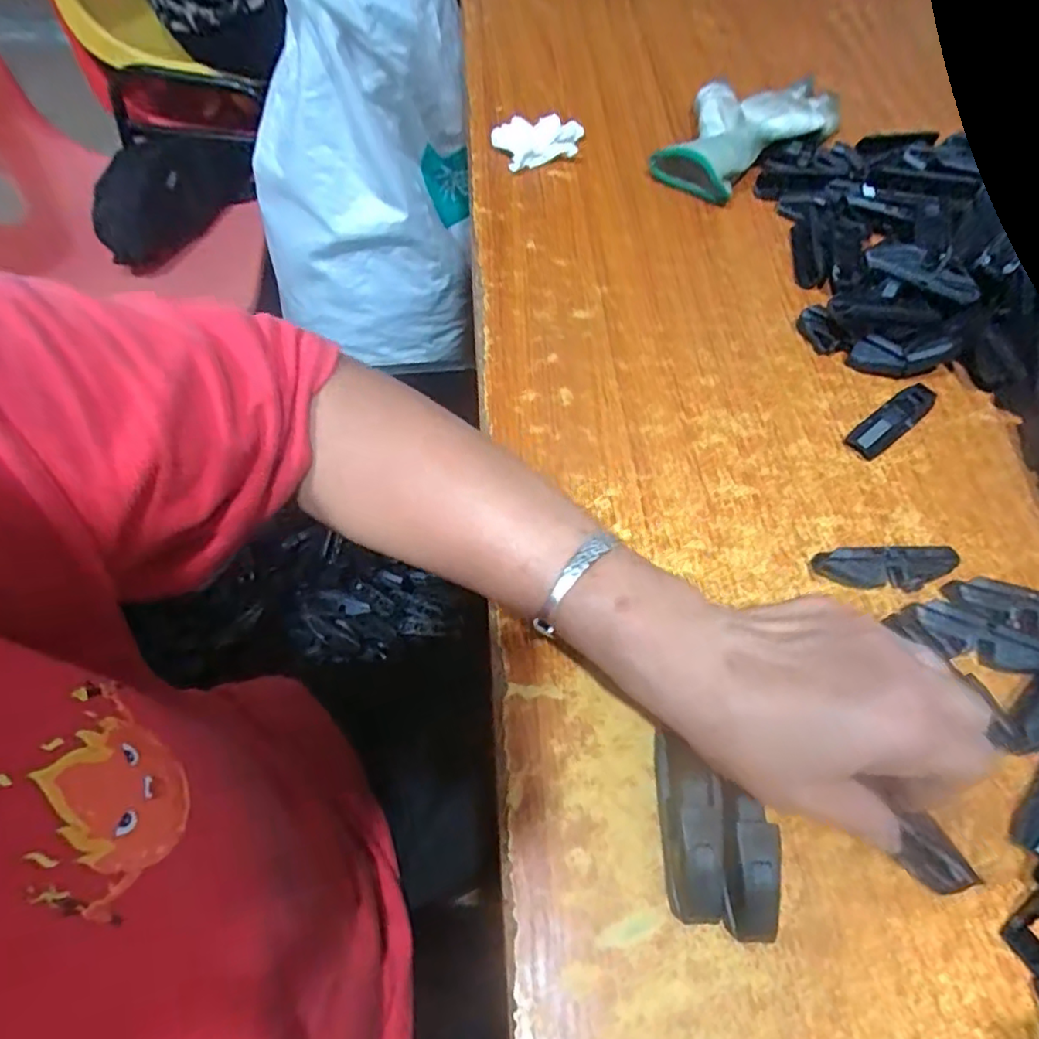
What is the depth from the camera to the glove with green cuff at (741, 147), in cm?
52.3
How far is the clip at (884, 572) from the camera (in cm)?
32.8
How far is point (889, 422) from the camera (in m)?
0.371
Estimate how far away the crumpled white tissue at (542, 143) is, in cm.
51.0
